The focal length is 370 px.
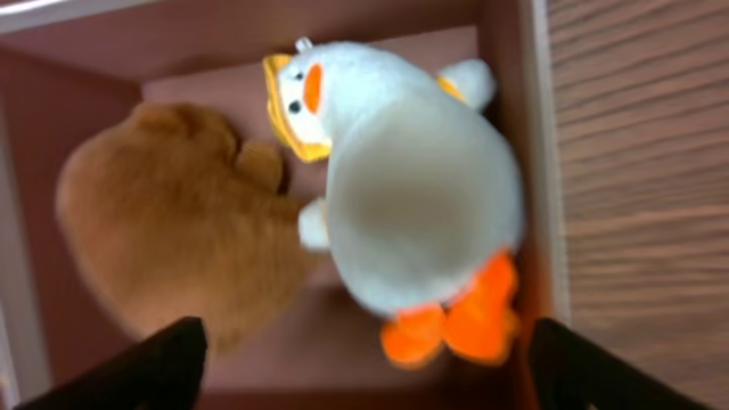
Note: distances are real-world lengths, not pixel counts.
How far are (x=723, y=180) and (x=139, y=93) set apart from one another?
295 millimetres

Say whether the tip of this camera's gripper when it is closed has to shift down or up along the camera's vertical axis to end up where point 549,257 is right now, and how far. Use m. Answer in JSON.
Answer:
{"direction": "up", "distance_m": 0.019}

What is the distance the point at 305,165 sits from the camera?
0.20m

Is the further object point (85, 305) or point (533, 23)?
point (85, 305)

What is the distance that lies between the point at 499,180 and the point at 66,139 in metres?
0.18

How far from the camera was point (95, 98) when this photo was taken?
175 mm

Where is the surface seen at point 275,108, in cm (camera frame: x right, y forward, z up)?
(-3.8, 16.1, 4.1)

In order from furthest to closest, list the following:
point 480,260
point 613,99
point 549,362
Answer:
point 613,99
point 480,260
point 549,362

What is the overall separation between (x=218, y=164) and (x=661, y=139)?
0.20 meters

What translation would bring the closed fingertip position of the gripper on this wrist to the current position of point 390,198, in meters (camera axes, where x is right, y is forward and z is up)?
(0.010, 0.028, 0.036)

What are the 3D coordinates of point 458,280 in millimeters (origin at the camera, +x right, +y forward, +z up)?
(33, 126, -26)

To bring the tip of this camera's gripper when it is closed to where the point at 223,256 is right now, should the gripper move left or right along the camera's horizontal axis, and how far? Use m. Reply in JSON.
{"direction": "left", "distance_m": 0.050}

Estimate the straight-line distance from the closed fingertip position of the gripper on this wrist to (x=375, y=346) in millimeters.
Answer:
118

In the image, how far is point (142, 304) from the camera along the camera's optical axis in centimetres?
13.1

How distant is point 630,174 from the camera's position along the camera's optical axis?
175 mm

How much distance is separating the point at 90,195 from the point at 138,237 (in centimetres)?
2.2

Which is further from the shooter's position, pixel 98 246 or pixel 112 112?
pixel 112 112

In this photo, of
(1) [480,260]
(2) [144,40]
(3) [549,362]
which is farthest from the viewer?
(2) [144,40]

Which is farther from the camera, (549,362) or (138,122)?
(138,122)

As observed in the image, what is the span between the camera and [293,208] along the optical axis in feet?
0.49

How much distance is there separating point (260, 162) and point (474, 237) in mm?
104

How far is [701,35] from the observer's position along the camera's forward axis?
0.539 ft

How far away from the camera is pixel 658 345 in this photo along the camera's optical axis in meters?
0.18

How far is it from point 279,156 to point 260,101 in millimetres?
37

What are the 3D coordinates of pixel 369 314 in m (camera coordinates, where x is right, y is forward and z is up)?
(0.005, 0.202, -0.061)

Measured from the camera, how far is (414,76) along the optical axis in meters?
0.13

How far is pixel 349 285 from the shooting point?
0.452 feet
